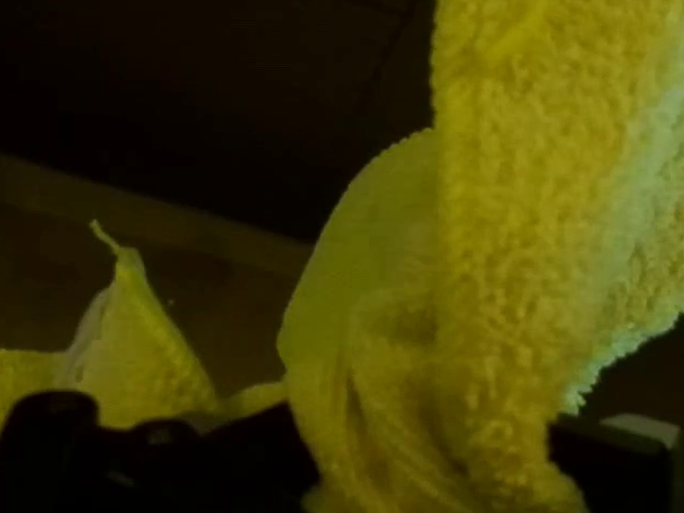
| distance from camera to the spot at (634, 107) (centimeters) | 13.0 |
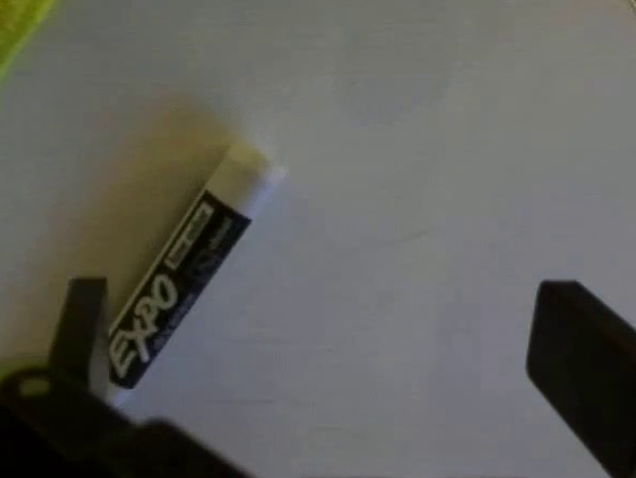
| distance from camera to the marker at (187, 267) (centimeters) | 23.6 |
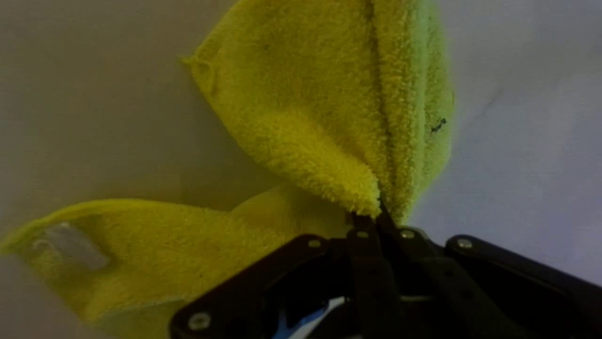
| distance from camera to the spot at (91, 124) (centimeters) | 18.6 |
